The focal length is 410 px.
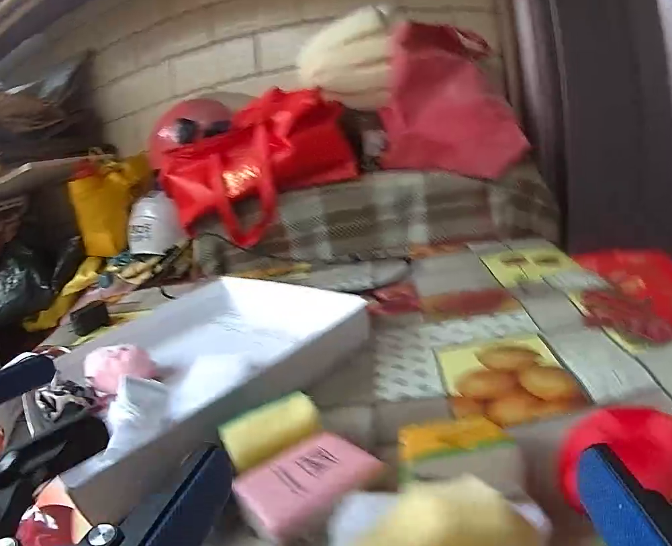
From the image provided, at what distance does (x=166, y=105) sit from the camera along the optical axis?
1.10 m

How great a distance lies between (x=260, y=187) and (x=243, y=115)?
0.708 ft

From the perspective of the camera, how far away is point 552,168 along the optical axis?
742mm

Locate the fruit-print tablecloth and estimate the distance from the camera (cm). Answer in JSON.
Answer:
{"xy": [609, 354], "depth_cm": 27.6}

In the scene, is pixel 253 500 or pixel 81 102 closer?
pixel 253 500

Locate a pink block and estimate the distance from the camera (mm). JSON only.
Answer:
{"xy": [308, 482], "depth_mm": 187}

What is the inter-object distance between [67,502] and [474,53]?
42.48 inches

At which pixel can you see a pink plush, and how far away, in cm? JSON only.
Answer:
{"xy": [117, 364], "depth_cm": 34.0}

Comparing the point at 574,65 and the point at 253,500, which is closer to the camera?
the point at 253,500

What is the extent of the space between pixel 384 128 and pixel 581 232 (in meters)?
0.48

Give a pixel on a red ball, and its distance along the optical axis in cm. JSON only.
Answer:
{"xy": [642, 442], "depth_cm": 13.3}

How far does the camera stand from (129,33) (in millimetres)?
1042

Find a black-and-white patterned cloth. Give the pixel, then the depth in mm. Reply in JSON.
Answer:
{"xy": [59, 398], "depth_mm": 305}

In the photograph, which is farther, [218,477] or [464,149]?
[464,149]

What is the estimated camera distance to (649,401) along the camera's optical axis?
0.21 meters

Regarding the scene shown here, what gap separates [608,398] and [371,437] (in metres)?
0.17

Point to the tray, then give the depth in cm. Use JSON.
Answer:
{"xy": [248, 328], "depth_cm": 46.5}

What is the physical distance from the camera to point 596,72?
61.5 centimetres

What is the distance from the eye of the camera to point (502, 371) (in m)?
0.30

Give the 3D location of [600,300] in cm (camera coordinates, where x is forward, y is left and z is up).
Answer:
(37.3, -27.7, -2.3)

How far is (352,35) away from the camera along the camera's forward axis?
74.7 cm

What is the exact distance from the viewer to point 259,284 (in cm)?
48.2

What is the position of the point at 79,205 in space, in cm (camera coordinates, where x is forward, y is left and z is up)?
(89.9, 65.6, 18.7)
